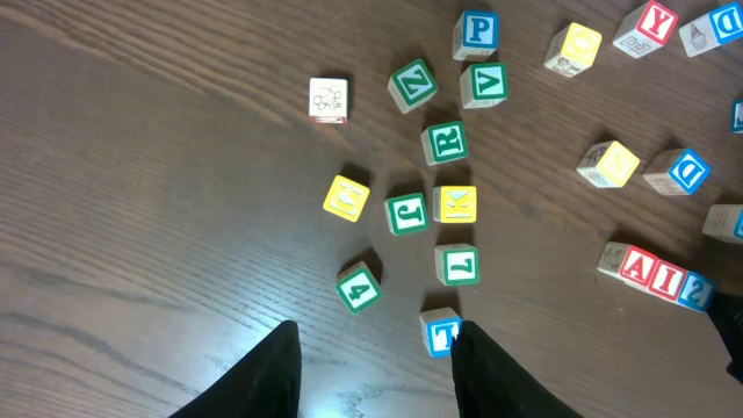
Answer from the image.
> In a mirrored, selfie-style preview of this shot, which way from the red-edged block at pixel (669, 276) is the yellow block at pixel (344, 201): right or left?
Right
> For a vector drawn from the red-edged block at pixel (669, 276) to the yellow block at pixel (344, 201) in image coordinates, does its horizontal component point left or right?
Left
